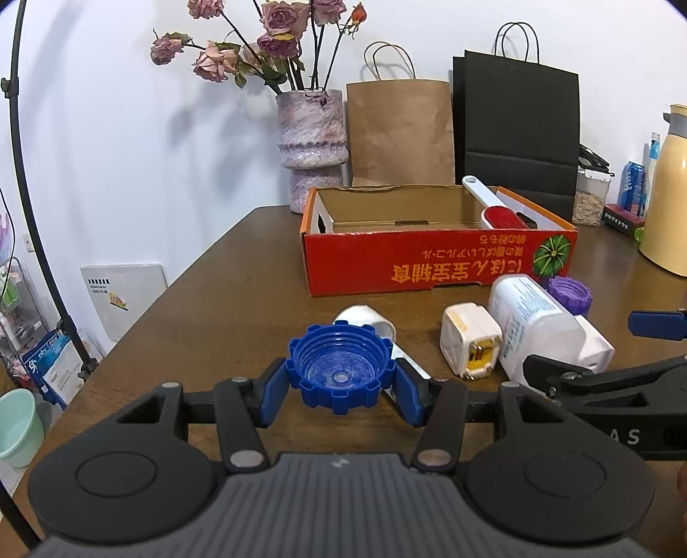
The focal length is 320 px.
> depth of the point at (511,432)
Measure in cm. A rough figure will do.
6 cm
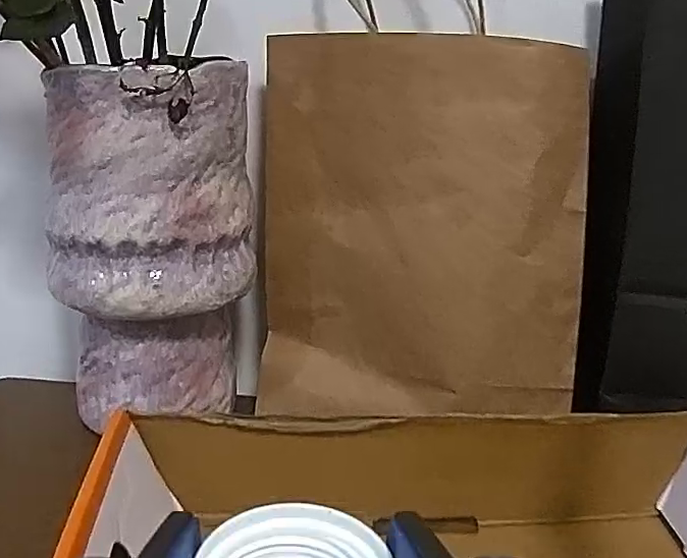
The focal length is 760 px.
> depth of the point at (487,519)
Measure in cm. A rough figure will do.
41 cm
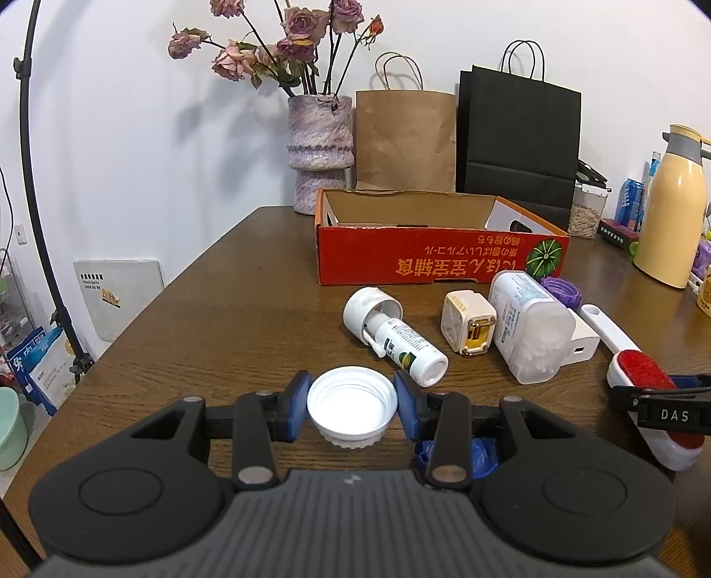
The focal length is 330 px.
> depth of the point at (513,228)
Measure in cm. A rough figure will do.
50 cm
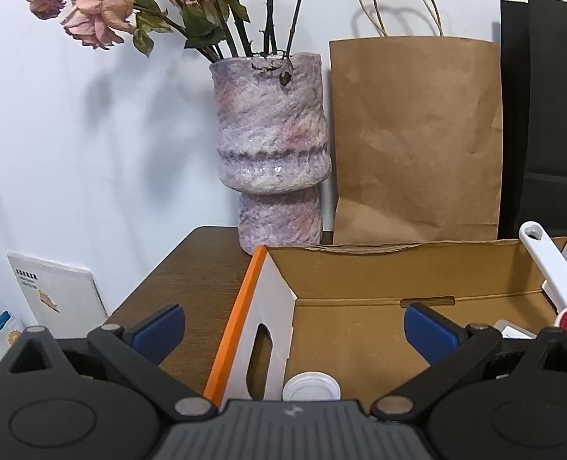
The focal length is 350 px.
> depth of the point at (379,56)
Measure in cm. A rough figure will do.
35 cm
